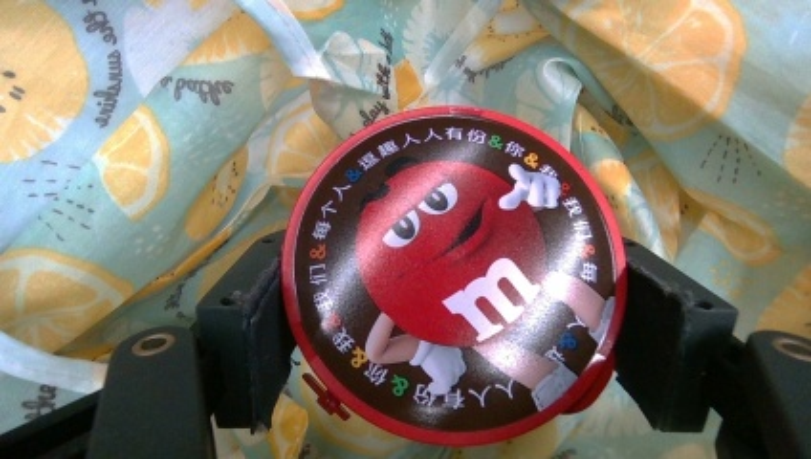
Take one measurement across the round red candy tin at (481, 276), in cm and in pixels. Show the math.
Physical span ≈ 6.1 cm
Edge pixels: (284, 276), (622, 276)
Span in pixels = 622 - 284 = 338 px
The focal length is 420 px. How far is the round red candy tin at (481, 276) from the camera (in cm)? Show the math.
Depth = focal length · physical span / span in pixels = 420 · 6.1 / 338 = 7.6 cm
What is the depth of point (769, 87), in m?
0.101
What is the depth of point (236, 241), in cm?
14.8
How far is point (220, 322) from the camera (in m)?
0.065
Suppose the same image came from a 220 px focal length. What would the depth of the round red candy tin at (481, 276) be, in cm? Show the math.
Depth = focal length · physical span / span in pixels = 220 · 6.1 / 338 = 4.0 cm
